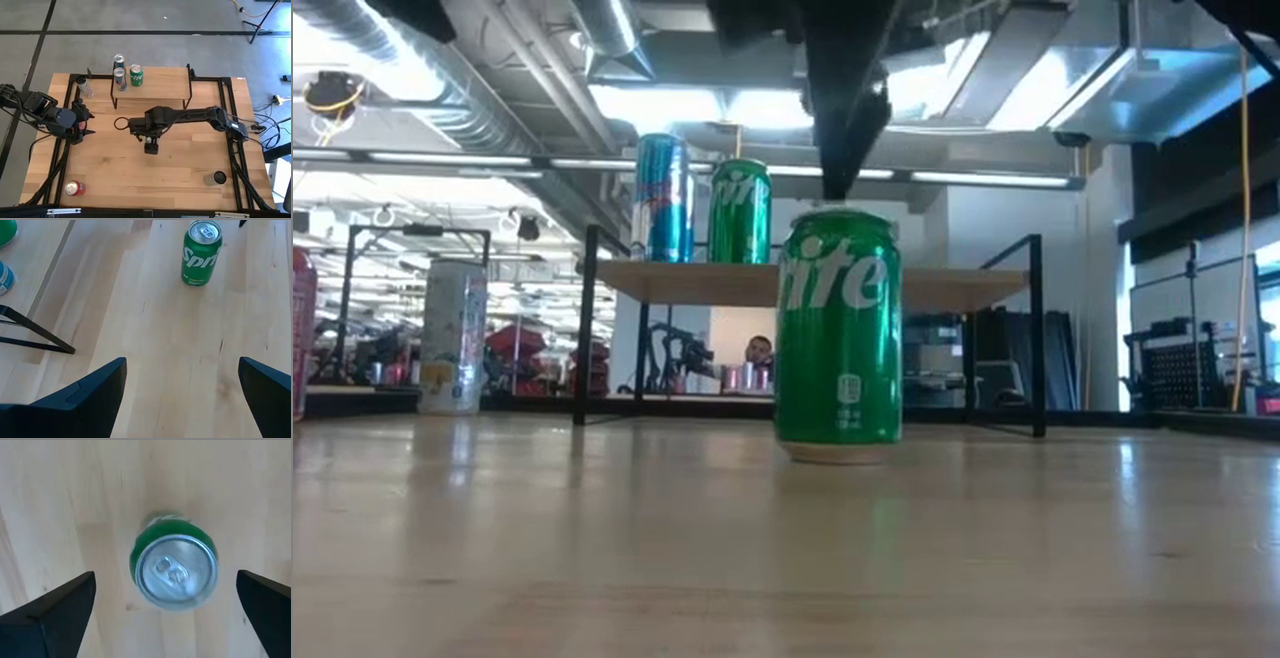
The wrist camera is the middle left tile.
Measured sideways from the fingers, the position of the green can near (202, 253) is 55 mm to the right.
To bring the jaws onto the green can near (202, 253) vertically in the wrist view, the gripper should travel 65 mm up.
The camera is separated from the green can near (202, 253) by 327 mm.
